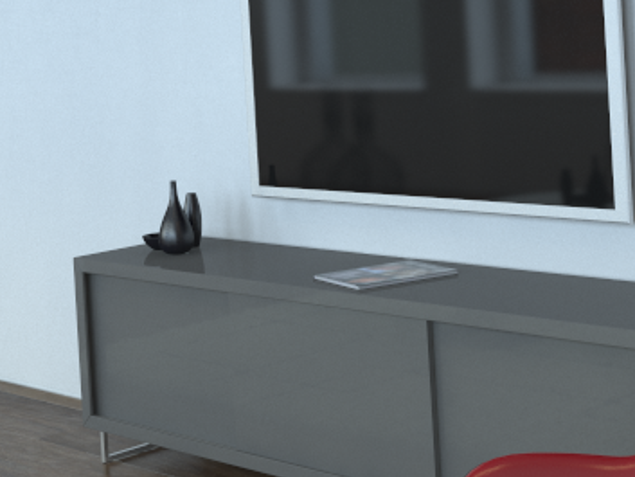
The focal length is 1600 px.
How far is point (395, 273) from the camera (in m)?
4.077
